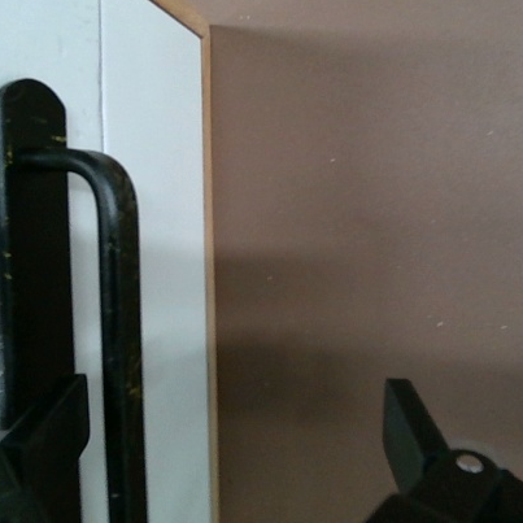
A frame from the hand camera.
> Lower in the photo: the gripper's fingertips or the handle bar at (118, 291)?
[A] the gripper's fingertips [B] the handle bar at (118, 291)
A
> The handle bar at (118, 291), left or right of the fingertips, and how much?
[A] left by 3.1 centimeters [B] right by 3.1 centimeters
A
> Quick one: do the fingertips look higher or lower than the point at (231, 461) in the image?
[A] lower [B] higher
B
